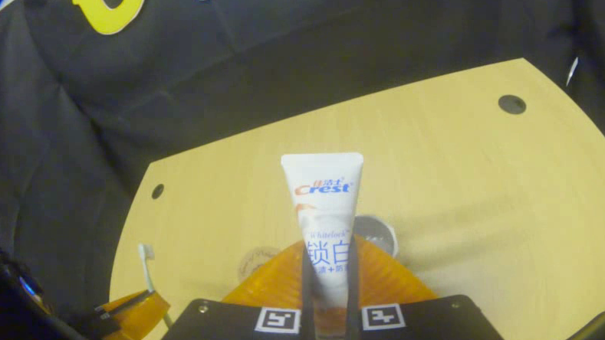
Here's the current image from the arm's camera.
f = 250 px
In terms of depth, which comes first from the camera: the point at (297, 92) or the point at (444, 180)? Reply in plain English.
It looks like the point at (444, 180) is nearer.

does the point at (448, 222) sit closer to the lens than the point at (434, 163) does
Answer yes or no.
Yes.

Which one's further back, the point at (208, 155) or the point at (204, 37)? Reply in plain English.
The point at (208, 155) is the more distant one.

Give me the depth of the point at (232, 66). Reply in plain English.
572 millimetres or so.

